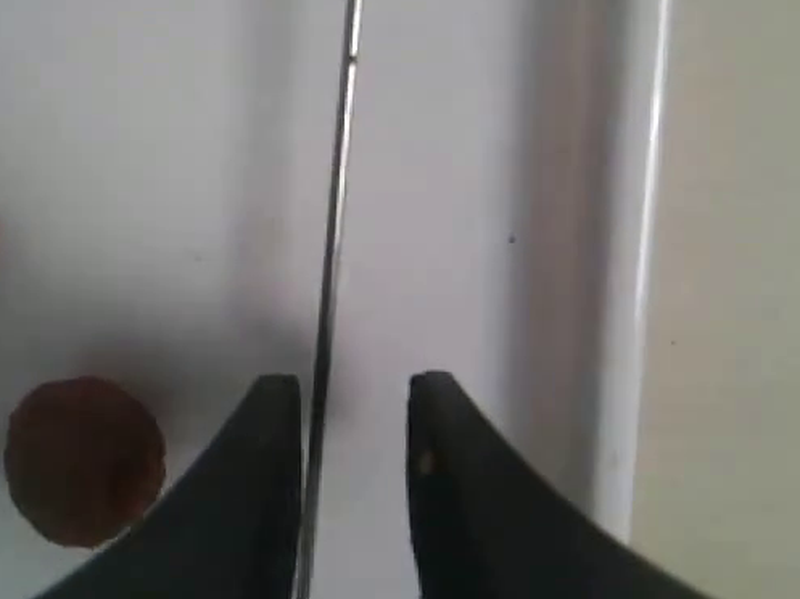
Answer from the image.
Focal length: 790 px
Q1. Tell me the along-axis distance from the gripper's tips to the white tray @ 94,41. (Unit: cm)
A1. 3.2 cm.

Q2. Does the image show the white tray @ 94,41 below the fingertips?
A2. No.

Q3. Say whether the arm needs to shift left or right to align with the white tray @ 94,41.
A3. Pretty sure it's left.

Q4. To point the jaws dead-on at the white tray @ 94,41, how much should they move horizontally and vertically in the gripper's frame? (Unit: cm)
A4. Go 4.3 cm left and 5.4 cm up.

